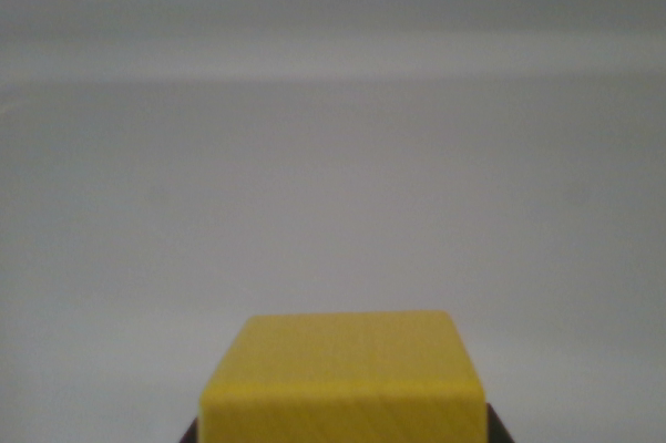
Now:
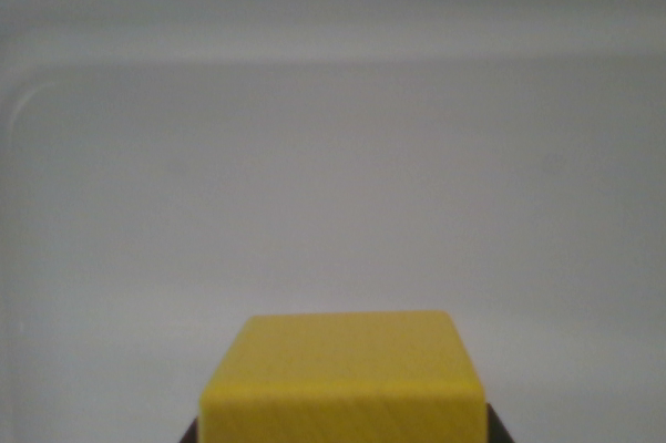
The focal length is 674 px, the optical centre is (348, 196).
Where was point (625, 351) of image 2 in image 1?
[658, 404]
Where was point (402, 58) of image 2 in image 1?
[408, 74]
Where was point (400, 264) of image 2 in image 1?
[405, 305]
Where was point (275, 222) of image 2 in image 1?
[265, 257]
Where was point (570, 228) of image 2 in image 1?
[596, 266]
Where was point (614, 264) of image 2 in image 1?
[646, 306]
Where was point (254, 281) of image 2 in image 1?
[241, 324]
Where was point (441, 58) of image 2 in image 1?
[452, 74]
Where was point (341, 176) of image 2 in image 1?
[339, 206]
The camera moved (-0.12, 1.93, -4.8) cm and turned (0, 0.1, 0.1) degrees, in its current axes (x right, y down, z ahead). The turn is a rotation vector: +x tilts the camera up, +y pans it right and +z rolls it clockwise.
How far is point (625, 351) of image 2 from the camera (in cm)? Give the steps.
Match in image 1: (658, 404)
Lens distortion: small
Without the rotation = (658, 404) rotated by (0, -0.1, -0.1) degrees = (657, 403)
Parallax in y = 403 - 351 = 52 px
Pixels from centre = 403 - 196 = 207 px
Depth = (focal length × move down - pixels from centre × move ahead) / parallax = (674 × 1.93 - 207 × (-4.8)) / 52 = (1300.82 - (-993.6)) / 52 = 2294.42 / 52 = 44.1 cm
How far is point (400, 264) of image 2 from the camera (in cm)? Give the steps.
Match in image 1: (405, 305)
Lens distortion: small
Without the rotation = (405, 305) rotated by (0, -0.1, -0.1) degrees = (404, 305)
Parallax in y = 305 - 264 = 41 px
Pixels from centre = 305 - 196 = 109 px
Depth = (focal length × move down - pixels from centre × move ahead) / parallax = (674 × 1.93 - 109 × (-4.8)) / 41 = (1300.82 - (-523.2)) / 41 = 1824.02 / 41 = 44.5 cm
